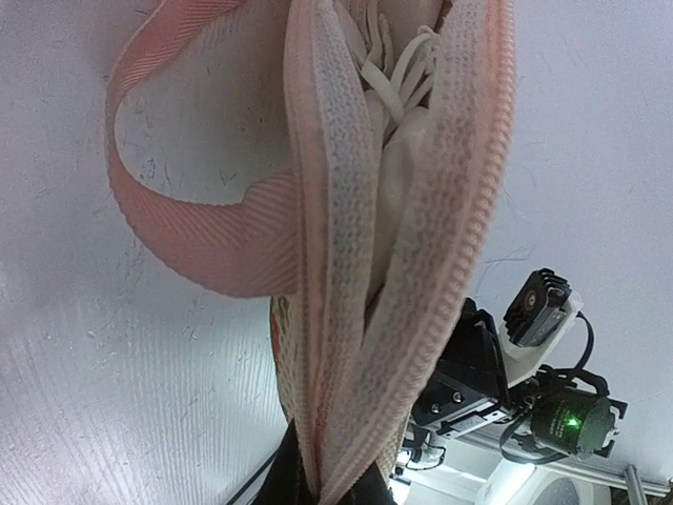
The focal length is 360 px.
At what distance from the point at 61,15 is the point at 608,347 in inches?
33.98

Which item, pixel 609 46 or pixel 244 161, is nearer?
pixel 244 161

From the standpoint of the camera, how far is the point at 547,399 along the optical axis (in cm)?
24.4

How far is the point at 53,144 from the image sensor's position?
0.067m

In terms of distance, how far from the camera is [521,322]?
0.742 ft

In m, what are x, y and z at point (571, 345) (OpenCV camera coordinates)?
(0.504, 0.204, 0.608)

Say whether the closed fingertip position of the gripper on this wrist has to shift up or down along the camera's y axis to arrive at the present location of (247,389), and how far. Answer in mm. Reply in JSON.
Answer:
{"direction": "down", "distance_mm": 35}

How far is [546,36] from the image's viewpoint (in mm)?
510

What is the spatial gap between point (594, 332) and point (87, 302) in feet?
2.626

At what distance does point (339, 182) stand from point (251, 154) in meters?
0.091

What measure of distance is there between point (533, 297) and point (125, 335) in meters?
0.240

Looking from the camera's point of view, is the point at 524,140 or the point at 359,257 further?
the point at 524,140

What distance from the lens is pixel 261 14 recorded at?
0.373 feet

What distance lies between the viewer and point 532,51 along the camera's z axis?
0.528m

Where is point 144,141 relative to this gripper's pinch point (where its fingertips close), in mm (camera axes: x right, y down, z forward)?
(-53, -84, 0)

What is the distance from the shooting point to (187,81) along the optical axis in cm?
9.9

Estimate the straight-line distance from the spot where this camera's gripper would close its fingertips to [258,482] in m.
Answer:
0.238

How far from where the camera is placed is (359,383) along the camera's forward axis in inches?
2.47

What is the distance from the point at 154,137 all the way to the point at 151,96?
1.3 centimetres

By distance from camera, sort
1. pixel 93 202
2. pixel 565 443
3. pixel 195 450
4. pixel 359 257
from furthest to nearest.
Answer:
pixel 565 443
pixel 195 450
pixel 93 202
pixel 359 257

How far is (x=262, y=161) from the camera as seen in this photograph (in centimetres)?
15.1

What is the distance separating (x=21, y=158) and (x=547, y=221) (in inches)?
28.04

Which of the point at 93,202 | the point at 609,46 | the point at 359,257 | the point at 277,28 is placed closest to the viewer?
the point at 359,257

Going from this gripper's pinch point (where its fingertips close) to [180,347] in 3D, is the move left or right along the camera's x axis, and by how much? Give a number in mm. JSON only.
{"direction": "left", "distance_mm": 61}

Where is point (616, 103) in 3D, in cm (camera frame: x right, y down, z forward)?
(53.7, -26.7, 48.1)

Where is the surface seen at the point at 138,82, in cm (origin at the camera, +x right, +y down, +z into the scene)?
(-5.3, -4.6, 8.4)

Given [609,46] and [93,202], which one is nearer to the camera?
[93,202]
